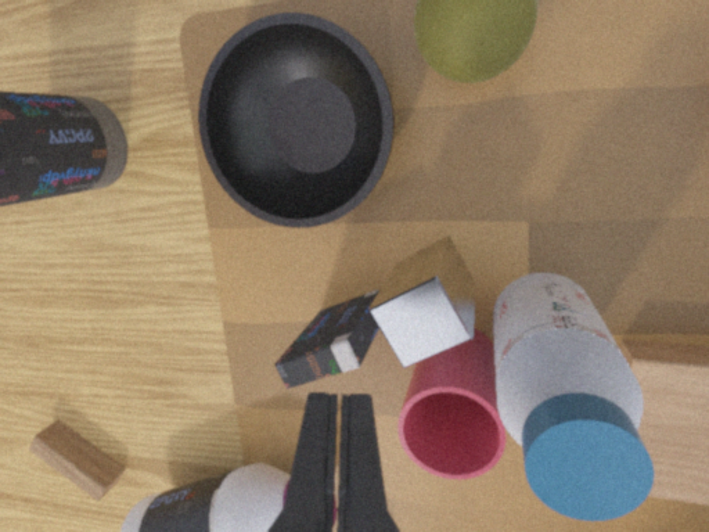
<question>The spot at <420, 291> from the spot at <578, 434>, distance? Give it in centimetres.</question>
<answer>6 centimetres</answer>
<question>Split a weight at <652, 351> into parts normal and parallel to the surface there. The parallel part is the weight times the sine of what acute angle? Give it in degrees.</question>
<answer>90°</answer>
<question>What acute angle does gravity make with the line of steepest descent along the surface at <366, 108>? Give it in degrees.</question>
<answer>55°</answer>
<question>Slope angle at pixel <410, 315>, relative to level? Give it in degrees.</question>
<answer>0°</answer>
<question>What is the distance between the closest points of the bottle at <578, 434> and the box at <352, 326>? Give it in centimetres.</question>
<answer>5 centimetres</answer>
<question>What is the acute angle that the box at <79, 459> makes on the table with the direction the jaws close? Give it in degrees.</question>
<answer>30°</answer>
